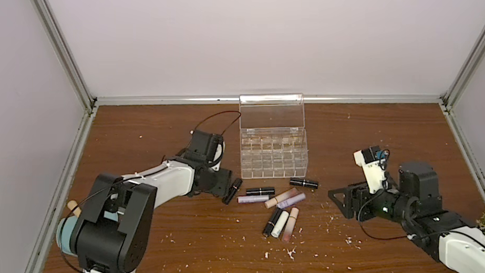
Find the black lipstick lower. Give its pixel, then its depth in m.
(276, 212), 0.971 m
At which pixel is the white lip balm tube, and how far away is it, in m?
(281, 219), 0.954 m
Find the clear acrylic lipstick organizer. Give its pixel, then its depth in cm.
(272, 136), 109.3 cm
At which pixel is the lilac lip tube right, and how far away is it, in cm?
(297, 198), 99.4 cm
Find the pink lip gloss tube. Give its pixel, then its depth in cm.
(291, 222), 94.5 cm
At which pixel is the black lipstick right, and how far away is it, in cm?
(294, 180), 103.5 cm
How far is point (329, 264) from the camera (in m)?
0.892
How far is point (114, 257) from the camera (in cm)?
52.4
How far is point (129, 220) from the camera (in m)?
0.536
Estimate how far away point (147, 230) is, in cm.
56.7
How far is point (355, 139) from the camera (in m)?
1.141
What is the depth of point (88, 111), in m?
1.267
